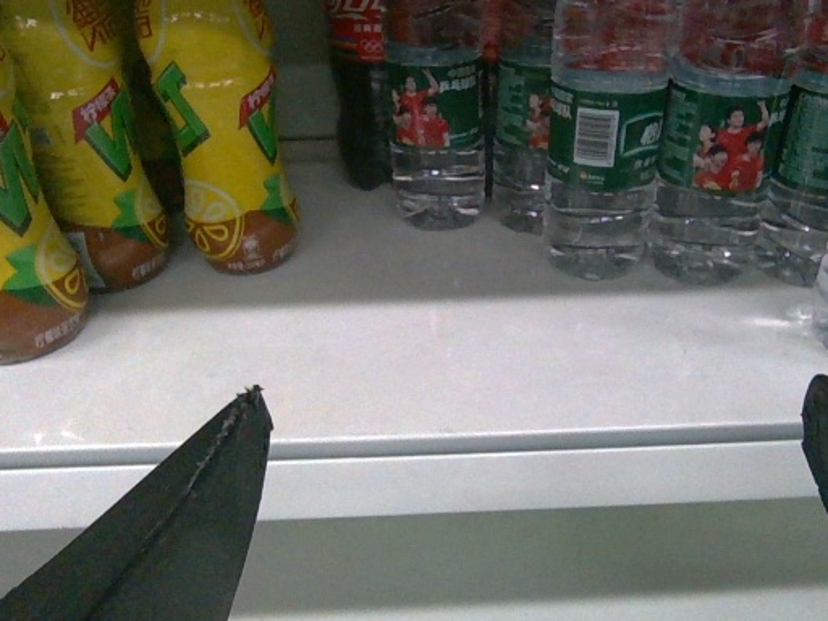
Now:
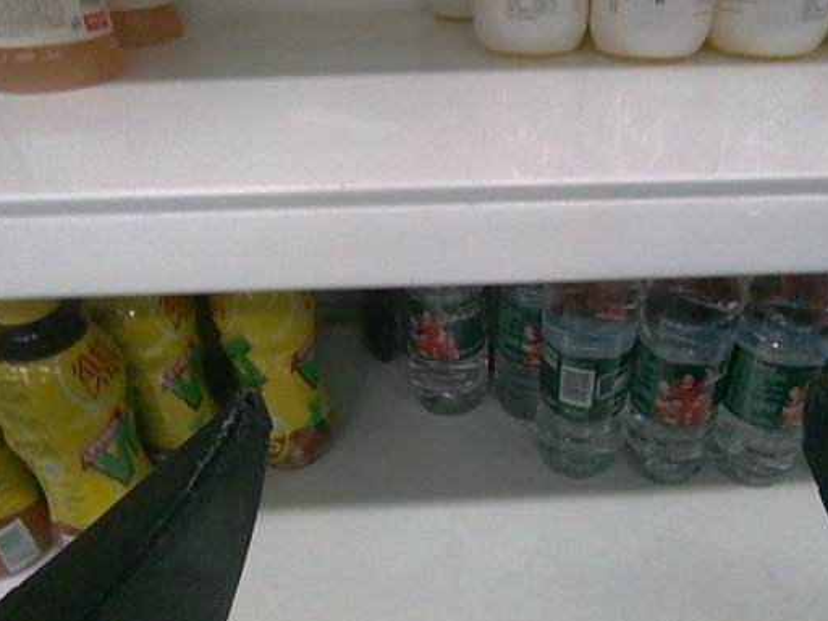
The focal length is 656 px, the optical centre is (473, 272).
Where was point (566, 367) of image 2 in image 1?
[583, 110]
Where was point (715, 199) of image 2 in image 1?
out of view
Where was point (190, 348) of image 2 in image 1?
[111, 87]
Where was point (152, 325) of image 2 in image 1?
[57, 36]
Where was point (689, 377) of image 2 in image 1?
[738, 115]
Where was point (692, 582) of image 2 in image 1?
[746, 370]
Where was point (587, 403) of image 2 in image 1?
[609, 161]
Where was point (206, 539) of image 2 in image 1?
on the gripper
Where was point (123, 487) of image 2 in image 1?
[17, 238]
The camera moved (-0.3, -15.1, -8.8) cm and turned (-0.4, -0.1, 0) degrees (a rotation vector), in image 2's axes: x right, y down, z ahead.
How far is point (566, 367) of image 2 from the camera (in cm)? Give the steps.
Same point in image 1: (583, 110)
Lens distortion: small
Without the rotation = (583, 110) rotated by (0.4, 0.1, 0) degrees = (584, 105)
Shift in y = 105 − 367 = -262 px
Pixels from centre = 105 − 272 = -167 px
Depth = (focal length × move down − pixels from centre × move ahead) / shift = (656 × (-15.1) − (-167) × (-8.8)) / (-262) = (-9905.6 − 1469.6) / (-262) = -11375.2 / (-262) = 43.4 cm
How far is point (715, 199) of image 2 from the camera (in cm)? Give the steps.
Same point in image 1: out of view, so can't triangulate
Depth ≈ 21.9 cm
